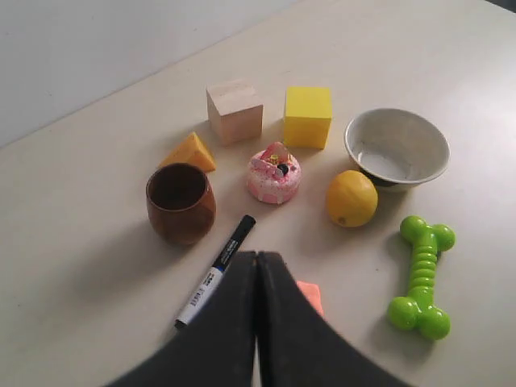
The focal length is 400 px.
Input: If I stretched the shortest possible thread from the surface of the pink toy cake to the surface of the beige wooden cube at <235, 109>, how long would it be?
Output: around 6.5 cm
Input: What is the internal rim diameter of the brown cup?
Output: around 6.3 cm
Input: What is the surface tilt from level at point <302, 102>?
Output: around 2°
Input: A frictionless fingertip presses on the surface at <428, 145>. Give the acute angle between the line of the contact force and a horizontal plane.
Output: around 21°
